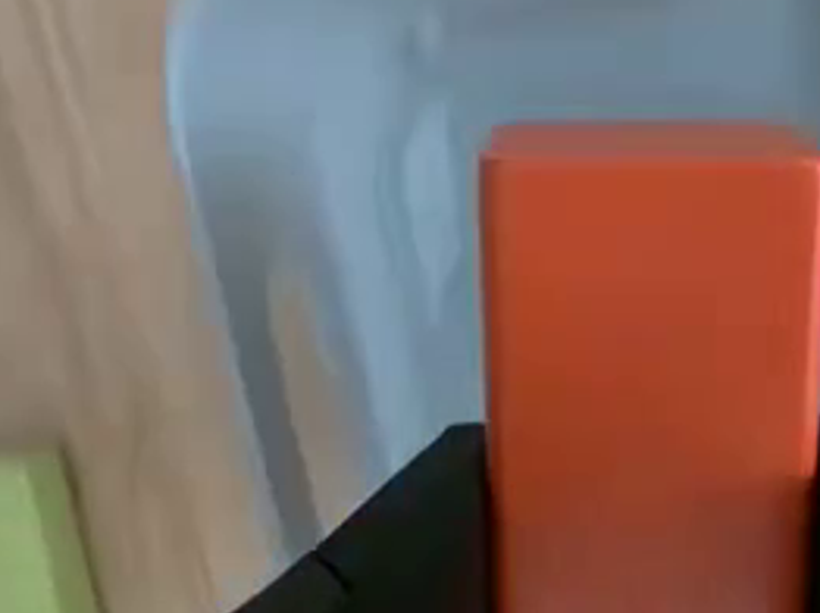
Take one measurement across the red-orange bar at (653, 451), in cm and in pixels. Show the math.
Physical span ~ 2.8 cm
Endpoints: (489, 451), (815, 451)
Span in pixels = 815 - 489 = 326 px
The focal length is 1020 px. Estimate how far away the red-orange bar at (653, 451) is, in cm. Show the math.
Distance = focal length * physical span / span in pixels = 1020 * 2.8 / 326 = 8.8 cm
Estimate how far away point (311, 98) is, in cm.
15.9
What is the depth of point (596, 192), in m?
0.083
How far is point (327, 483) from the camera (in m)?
0.204
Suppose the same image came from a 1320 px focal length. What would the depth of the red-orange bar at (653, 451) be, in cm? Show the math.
Distance = focal length * physical span / span in pixels = 1320 * 2.8 / 326 = 11.3 cm
